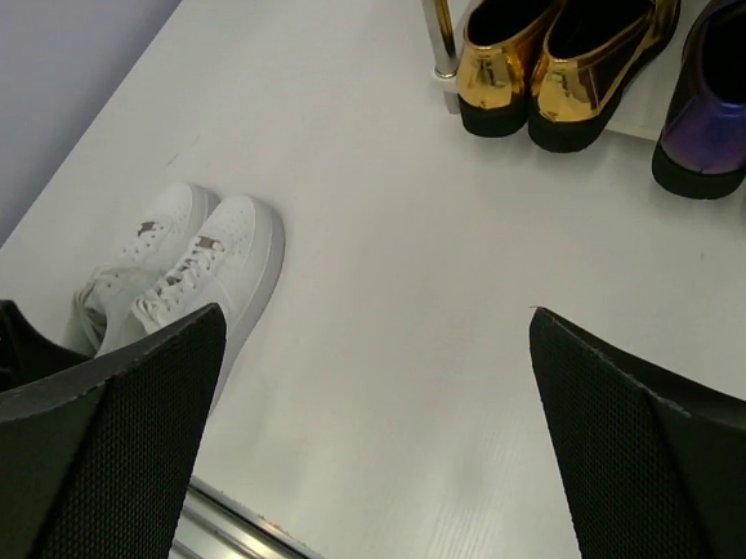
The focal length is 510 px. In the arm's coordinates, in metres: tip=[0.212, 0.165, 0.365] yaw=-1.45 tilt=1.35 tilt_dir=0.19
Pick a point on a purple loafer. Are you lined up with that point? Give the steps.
Purple loafer: at (731, 113)
Spot straight below the gripper: (491, 445)
Offset right in the picture ≈ 0.199 m
Offset up in the picture ≈ 0.194 m
Picture right, in the arm's axes = (cos(yaw), sin(yaw)) = (cos(-1.45), sin(-1.45)) = (0.121, -0.993)
Picture up, in the arm's axes = (-sin(yaw), cos(yaw)) = (0.993, 0.121)
Move = offset right × picture right + offset up × picture up = 0.199 × (0.121, -0.993) + 0.194 × (0.993, 0.121) = (0.217, -0.174) m
Goal = tip + move = (0.212, 0.165) + (0.217, -0.174) = (0.429, -0.009) m
Distance to move = √(0.217² + (-0.174)²) = 0.278 m
Lined up (within 0.02 m)? 0.278 ≥ 0.02, so no
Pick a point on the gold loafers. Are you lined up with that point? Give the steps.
Gold loafers: at (564, 37)
Spot straight below the gripper: (491, 445)
Offset right in the picture ≈ 0.105 m
Offset up in the picture ≈ 0.309 m
Picture right, in the arm's axes = (cos(yaw), sin(yaw)) = (cos(-1.45), sin(-1.45)) = (0.121, -0.993)
Picture up, in the arm's axes = (-sin(yaw), cos(yaw)) = (0.993, 0.121)
Move = offset right × picture right + offset up × picture up = 0.105 × (0.121, -0.993) + 0.309 × (0.993, 0.121) = (0.320, -0.067) m
Goal = tip + move = (0.212, 0.165) + (0.320, -0.067) = (0.532, 0.098) m
Distance to move = √(0.320² + (-0.067)²) = 0.327 m
Lined up (within 0.02 m)? 0.327 ≥ 0.02, so no
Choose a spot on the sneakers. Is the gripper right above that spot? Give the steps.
Sneakers: at (177, 269)
Spot straight below the gripper: (491, 445)
Offset right in the picture ≈ -0.291 m
Offset up in the picture ≈ 0.165 m
Picture right, in the arm's axes = (cos(yaw), sin(yaw)) = (cos(-1.45), sin(-1.45)) = (0.121, -0.993)
Picture up, in the arm's axes = (-sin(yaw), cos(yaw)) = (0.993, 0.121)
Move = offset right × picture right + offset up × picture up = -0.291 × (0.121, -0.993) + 0.165 × (0.993, 0.121) = (0.129, 0.309) m
Goal = tip + move = (0.212, 0.165) + (0.129, 0.309) = (0.341, 0.474) m
Distance to move = √(0.129² + 0.309²) = 0.335 m
Lined up (within 0.02 m)? 0.335 ≥ 0.02, so no
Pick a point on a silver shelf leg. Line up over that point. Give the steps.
Silver shelf leg: at (432, 10)
Spot straight below the gripper: (491, 445)
Offset right in the picture ≈ -0.007 m
Offset up in the picture ≈ 0.378 m
Picture right, in the arm's axes = (cos(yaw), sin(yaw)) = (cos(-1.45), sin(-1.45)) = (0.121, -0.993)
Picture up, in the arm's axes = (-sin(yaw), cos(yaw)) = (0.993, 0.121)
Move = offset right × picture right + offset up × picture up = -0.007 × (0.121, -0.993) + 0.378 × (0.993, 0.121) = (0.375, 0.053) m
Goal = tip + move = (0.212, 0.165) + (0.375, 0.053) = (0.587, 0.218) m
Distance to move = √(0.375² + 0.053²) = 0.379 m
Lined up before the move (within 0.02 m)? 0.379 ≥ 0.02, so no
